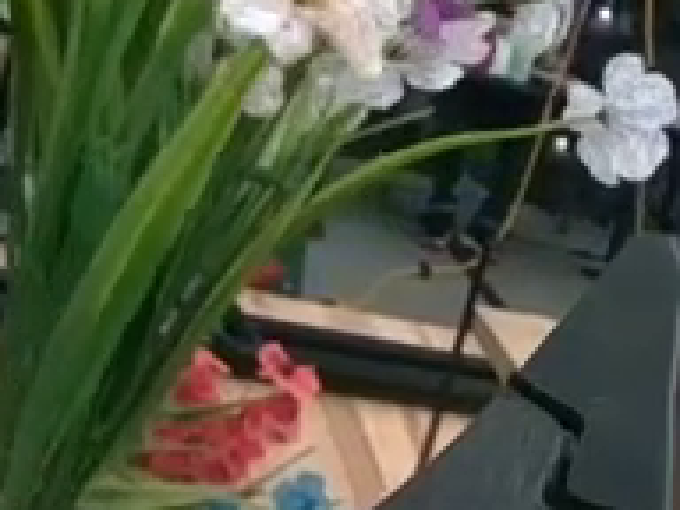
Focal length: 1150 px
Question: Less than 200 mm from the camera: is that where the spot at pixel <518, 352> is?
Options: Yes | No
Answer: No

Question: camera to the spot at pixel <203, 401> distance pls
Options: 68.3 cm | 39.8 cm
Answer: 68.3 cm

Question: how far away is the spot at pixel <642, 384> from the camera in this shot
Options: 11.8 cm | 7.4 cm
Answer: 7.4 cm

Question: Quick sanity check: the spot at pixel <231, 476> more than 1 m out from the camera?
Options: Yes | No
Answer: No

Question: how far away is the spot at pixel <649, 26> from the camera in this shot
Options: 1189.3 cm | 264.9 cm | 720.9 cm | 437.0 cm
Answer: 437.0 cm

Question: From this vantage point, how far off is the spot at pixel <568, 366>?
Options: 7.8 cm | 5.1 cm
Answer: 7.8 cm

